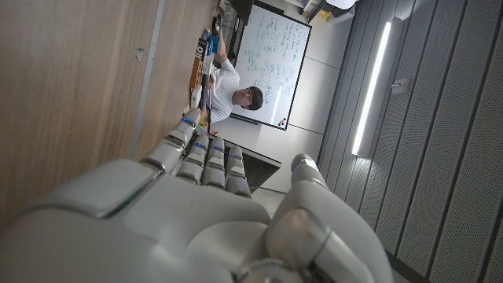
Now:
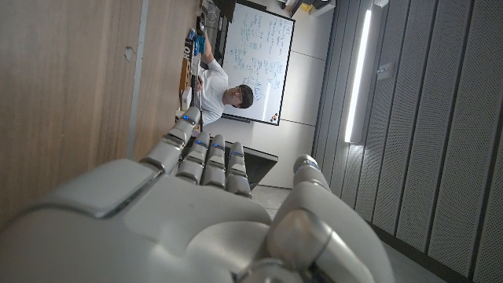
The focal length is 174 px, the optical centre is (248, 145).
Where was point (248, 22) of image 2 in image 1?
[264, 25]
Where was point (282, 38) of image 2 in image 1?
[297, 43]
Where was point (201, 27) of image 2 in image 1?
[217, 27]
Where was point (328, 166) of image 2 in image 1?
[333, 176]
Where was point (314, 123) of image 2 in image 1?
[323, 131]
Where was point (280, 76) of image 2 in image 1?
[291, 81]
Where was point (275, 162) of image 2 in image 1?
[277, 168]
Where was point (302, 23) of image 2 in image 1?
[318, 30]
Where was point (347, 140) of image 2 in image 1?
[355, 152]
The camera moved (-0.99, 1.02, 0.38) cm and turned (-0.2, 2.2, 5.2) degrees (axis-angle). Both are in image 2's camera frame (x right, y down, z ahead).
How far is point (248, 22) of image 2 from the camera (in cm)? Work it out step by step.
In image 1: (264, 25)
Lens distortion: small, but non-square pixels can throw off triangulation
Estimated depth ≈ 198.3 cm
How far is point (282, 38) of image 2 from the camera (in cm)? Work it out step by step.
In image 1: (297, 43)
Lens distortion: small, but non-square pixels can throw off triangulation
Estimated depth ≈ 206.5 cm
